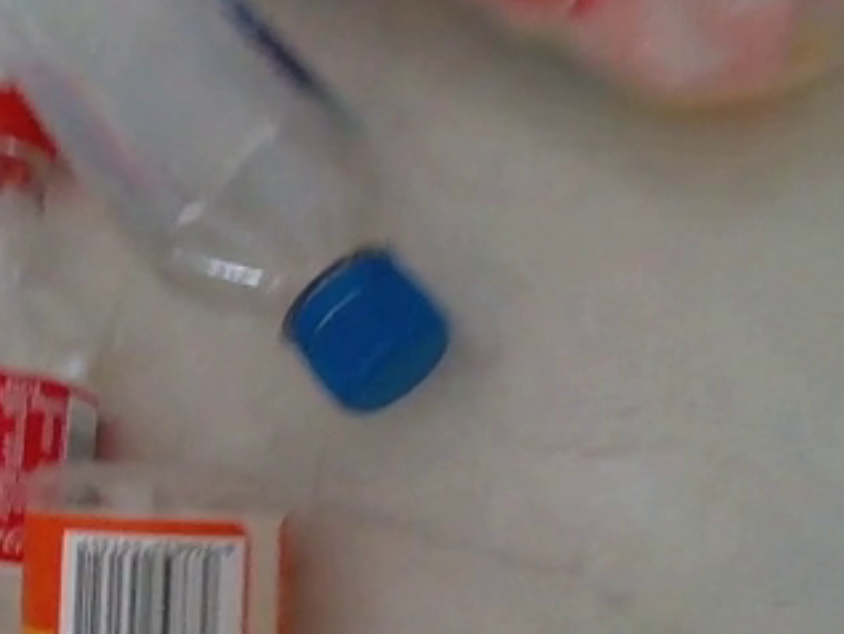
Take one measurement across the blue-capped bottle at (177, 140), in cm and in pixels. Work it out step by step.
Actual span ~ 5.3 cm
Edges: (105, 199), (290, 50)
Apparent span = sqrt((290 - 105)**2 + (199 - 50)**2) = 238 px
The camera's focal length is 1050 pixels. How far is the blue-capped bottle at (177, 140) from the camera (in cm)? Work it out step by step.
Distance from the camera = focal length * actual span / apparent span = 1050 * 5.3 / 238 = 23.4 cm
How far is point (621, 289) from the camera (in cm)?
23.6
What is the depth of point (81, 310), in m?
0.296
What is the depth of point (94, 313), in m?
0.294
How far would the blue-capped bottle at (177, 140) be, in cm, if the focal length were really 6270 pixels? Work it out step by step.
Distance from the camera = focal length * actual span / apparent span = 6270 * 5.3 / 238 = 139.6 cm
